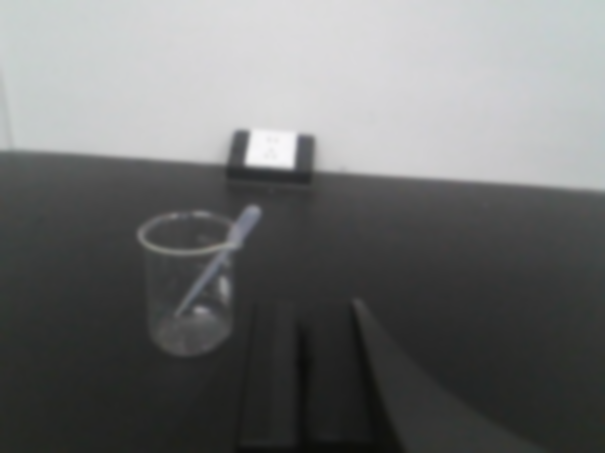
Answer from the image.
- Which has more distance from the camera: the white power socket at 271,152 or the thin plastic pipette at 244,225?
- the white power socket
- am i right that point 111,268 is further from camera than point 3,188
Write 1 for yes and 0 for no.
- 0
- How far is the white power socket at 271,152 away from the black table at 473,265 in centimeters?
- about 39.7 centimetres
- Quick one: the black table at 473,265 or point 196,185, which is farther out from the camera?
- point 196,185
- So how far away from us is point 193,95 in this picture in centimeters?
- about 83.5 centimetres
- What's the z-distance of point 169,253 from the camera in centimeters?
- about 33.7 centimetres
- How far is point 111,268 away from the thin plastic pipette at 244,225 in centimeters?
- about 22.1 centimetres
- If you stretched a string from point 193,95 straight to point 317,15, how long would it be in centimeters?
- about 25.6 centimetres
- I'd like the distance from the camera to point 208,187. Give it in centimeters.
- about 75.5 centimetres
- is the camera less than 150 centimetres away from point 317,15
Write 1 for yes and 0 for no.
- 1
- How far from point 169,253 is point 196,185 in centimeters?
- about 43.7 centimetres
